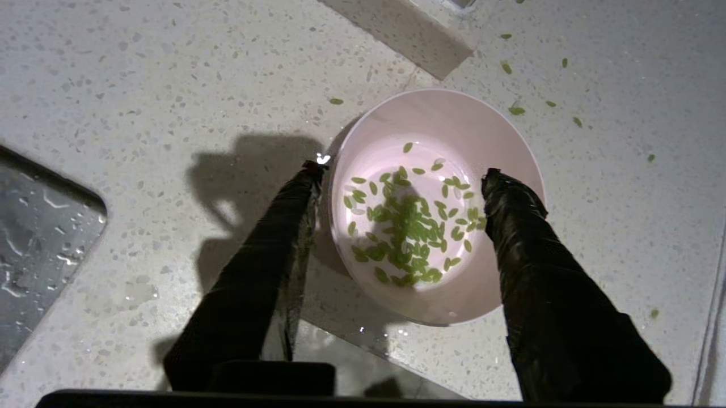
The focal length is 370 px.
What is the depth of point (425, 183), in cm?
24.0
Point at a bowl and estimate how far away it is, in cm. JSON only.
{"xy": [434, 132], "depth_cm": 23.2}
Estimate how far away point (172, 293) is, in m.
0.194
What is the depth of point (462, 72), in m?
0.268
